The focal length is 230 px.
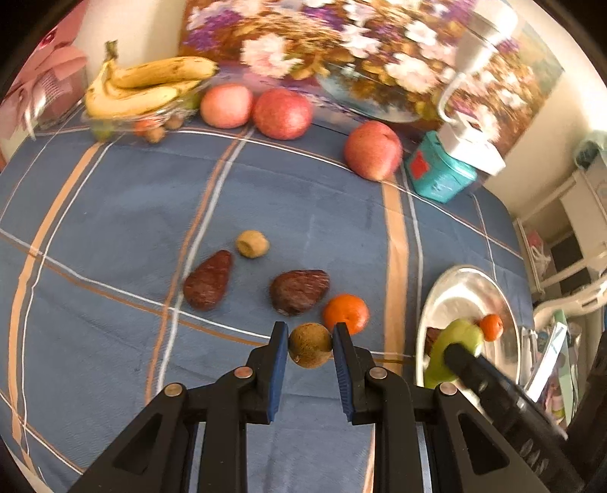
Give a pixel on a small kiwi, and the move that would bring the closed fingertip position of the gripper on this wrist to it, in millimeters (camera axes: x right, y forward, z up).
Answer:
[252, 244], offset (-44, 57, 53)

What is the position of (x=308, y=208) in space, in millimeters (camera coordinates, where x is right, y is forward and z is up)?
(1, 231, 59)

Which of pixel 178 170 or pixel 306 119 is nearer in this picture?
pixel 178 170

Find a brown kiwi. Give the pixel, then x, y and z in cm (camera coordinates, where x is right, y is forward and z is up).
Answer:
[310, 345], at (0.2, 10.8, -3.8)

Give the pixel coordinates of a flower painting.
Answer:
(342, 42)

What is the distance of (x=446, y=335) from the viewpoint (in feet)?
0.380

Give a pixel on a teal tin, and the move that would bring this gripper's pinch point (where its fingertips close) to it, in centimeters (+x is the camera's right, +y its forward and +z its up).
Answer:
[440,173], offset (17.9, 12.7, 15.9)

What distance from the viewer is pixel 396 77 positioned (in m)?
0.221

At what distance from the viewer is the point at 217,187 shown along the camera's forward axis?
21.5 centimetres

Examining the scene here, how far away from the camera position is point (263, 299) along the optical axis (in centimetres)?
18.9

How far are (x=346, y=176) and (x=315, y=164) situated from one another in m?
0.041

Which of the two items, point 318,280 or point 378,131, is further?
point 378,131

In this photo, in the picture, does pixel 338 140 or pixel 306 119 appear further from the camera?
pixel 338 140

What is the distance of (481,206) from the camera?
36.8 cm

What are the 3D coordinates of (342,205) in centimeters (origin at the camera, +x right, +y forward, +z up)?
(3.8, 24.4, 6.6)

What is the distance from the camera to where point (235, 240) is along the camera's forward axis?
0.658 ft

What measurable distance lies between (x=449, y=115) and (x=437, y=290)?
24.1cm

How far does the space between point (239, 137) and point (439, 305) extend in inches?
12.35

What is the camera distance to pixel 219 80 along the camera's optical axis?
23.8 centimetres

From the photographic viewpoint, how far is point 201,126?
24.3 cm

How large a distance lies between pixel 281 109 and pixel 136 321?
265 millimetres
